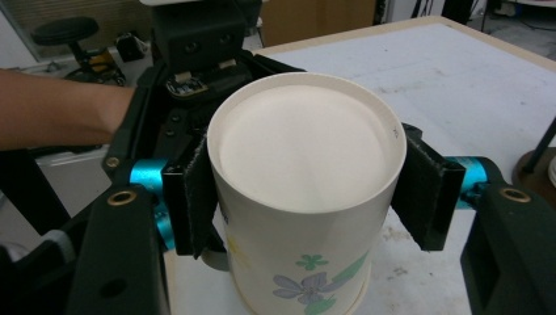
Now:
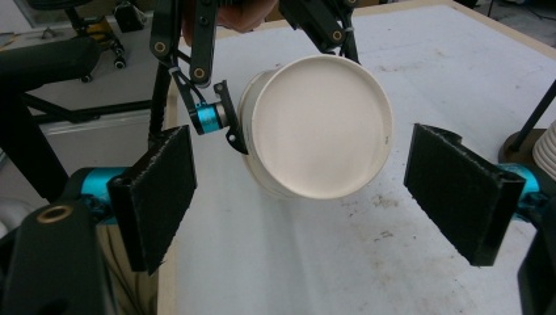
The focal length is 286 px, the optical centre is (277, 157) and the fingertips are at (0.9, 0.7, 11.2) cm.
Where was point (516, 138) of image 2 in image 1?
[529, 159]
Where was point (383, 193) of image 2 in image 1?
[393, 224]
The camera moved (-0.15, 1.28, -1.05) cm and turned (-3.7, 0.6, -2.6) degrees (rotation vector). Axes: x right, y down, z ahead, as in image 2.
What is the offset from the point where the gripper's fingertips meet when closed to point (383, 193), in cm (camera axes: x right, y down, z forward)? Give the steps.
Match in image 1: (393, 224)
Lens distortion: small
With the camera's turn undone = (393, 224) rotated by (3.7, -0.6, 2.6) degrees = (385, 210)
Disparity in y = 210 - 193 = 17 px
Pixels from centre = 210 - 157 = 53 px
Depth = (focal length * move down - pixels from centre * move ahead) / disparity = (286 * 1.28 - 53 * (-1.05)) / 17 = (366.08 - (-55.65)) / 17 = 421.73 / 17 = 24.8 cm
Right of the camera = (x - centre x) * depth / focal length = (383 - 277) * 24.8 / 286 = 9.2 cm
Down from the camera = (y - centre y) * depth / focal length = (193 - 157) * 24.8 / 286 = 3.1 cm
Offset = (right, down, depth) - fingertips = (9.2, 3.1, 24.8) - (0.9, 0.7, 11.2) = (8.3, 2.4, 13.6) cm
Between the fingers? no
